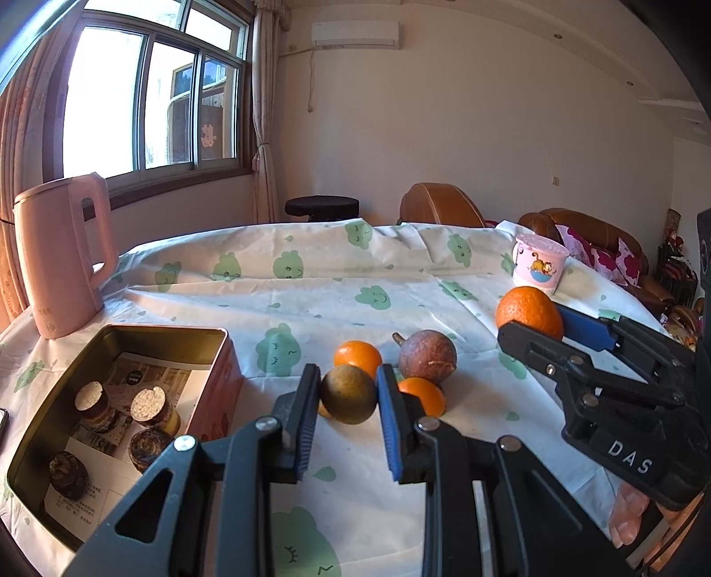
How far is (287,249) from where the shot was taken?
389mm

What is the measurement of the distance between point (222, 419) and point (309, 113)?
8.612 feet

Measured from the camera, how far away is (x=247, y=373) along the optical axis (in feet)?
0.718

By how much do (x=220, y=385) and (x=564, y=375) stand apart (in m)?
0.195

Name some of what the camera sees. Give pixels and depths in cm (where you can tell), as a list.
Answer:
- brown-green fruit (348, 394): 10.6 cm
- tabletop (310, 302): 33.0 cm
- purple fruit (427, 357): 19.0 cm
- small oranges (358, 357)
- open tin (26, 448)

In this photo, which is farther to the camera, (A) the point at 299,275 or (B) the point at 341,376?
(A) the point at 299,275

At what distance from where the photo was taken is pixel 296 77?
183.9cm

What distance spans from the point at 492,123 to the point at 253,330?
8.905 feet

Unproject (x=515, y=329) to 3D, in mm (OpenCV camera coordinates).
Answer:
(83, 13, 116)

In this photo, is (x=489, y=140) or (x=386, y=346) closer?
(x=386, y=346)

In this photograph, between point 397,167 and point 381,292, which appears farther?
point 397,167

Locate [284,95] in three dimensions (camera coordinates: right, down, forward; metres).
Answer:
(-0.594, -1.952, 1.943)

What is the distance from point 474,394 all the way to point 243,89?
8.263 feet

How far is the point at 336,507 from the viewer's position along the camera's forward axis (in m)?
0.124

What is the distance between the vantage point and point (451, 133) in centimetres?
196.6

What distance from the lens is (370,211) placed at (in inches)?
96.49

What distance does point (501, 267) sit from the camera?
44.3cm

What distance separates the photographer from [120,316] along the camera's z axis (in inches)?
10.69
